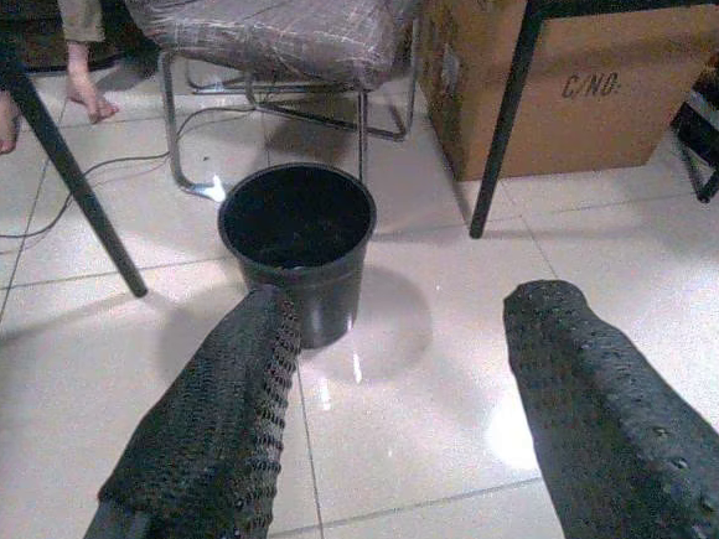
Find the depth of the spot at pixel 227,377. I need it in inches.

2.7 inches

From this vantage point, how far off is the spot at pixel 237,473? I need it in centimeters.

6.2 centimeters

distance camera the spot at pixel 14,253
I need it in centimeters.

104.6 centimeters

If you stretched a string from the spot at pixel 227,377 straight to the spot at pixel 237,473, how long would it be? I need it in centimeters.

1.3 centimeters

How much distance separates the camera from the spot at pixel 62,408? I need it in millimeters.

855 millimeters

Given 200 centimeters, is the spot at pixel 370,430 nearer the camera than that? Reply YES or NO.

YES

